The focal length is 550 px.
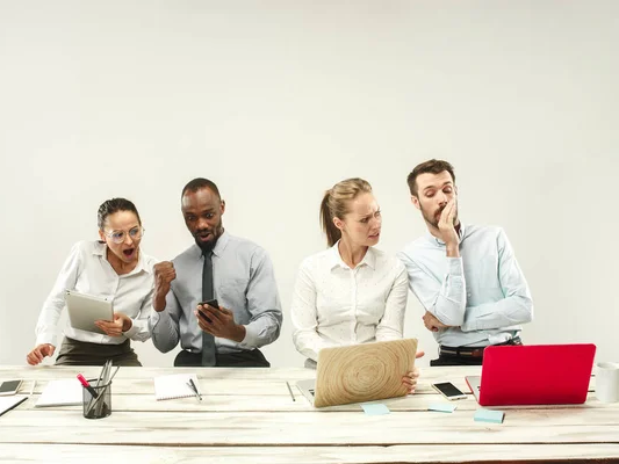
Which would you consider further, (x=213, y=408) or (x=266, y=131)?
(x=266, y=131)

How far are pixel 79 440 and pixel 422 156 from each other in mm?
2570

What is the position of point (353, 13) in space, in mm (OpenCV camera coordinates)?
(270, -1343, 3375)

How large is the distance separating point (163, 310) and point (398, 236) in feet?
5.01

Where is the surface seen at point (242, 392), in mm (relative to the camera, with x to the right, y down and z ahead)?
(-233, 556, 1894)

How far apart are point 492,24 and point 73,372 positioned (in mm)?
3028

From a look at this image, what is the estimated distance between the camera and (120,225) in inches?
112

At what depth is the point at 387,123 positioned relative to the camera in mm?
3409

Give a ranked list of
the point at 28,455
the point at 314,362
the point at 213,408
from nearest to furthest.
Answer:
the point at 28,455 < the point at 213,408 < the point at 314,362

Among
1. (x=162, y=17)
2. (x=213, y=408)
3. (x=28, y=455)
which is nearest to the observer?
(x=28, y=455)

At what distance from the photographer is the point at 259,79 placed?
11.1 feet

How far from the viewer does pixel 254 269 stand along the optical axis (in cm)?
290

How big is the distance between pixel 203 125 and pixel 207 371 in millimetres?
1734

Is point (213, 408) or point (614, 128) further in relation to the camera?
point (614, 128)

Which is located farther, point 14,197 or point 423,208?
point 14,197

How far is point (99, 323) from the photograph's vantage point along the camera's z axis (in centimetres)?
261

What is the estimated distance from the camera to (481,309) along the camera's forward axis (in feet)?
8.69

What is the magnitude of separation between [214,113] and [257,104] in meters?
0.27

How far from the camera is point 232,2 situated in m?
3.36

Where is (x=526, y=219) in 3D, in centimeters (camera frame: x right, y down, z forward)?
(136, -8, 348)

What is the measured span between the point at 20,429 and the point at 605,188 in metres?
3.43

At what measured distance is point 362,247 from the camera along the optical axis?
8.57 ft

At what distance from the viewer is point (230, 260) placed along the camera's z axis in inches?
114
